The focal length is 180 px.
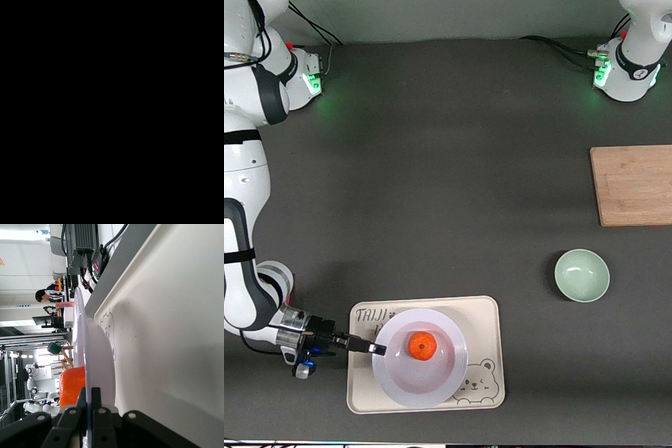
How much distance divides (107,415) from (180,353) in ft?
0.273

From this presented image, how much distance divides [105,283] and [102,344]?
228mm

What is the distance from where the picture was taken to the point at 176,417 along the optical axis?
0.170m

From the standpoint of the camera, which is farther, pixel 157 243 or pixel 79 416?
pixel 157 243

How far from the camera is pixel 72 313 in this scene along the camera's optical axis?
1.131 m

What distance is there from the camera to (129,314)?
0.260 meters

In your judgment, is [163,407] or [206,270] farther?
[163,407]

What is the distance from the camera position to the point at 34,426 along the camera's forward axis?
10.1 cm

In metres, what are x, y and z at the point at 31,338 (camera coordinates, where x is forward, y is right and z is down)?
(1.407, -0.651, 0.021)

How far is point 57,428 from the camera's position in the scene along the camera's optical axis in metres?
0.094

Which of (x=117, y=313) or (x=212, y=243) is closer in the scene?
(x=212, y=243)

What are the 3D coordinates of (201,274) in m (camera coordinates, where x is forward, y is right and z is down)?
(0.131, 0.063, -0.043)

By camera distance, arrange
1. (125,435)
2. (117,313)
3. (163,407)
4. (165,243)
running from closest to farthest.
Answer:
(125,435) < (165,243) < (163,407) < (117,313)

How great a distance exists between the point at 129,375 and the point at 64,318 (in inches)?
38.18

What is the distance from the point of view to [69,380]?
19.3 centimetres

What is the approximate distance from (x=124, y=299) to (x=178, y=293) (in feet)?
0.394

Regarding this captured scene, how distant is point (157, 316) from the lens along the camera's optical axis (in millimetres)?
188

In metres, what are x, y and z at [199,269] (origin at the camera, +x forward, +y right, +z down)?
(0.132, 0.062, -0.047)

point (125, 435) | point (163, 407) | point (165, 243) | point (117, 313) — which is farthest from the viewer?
point (117, 313)

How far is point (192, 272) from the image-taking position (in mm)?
139

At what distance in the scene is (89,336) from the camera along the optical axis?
0.178 metres

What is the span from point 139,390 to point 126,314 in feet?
0.354

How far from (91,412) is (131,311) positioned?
0.157 metres
